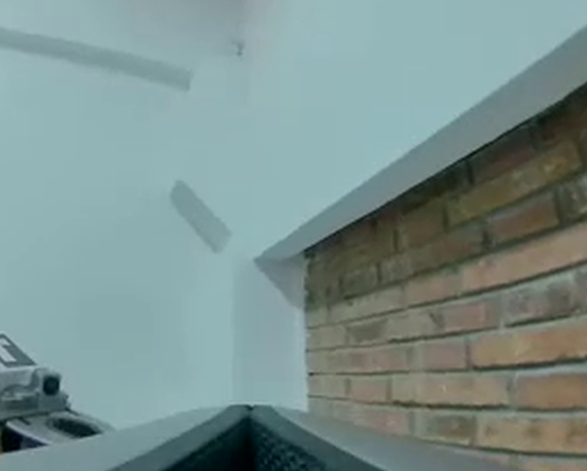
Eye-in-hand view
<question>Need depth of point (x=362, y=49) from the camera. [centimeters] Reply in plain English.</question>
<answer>Estimated at 61.7 cm.</answer>
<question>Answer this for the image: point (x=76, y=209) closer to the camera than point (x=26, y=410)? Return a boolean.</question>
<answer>false</answer>
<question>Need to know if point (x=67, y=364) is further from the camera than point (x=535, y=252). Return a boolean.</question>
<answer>true</answer>
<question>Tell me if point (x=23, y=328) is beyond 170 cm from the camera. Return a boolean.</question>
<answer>false</answer>
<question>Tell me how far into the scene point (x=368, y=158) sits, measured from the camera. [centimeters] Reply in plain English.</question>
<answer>Depth: 56.3 cm.</answer>
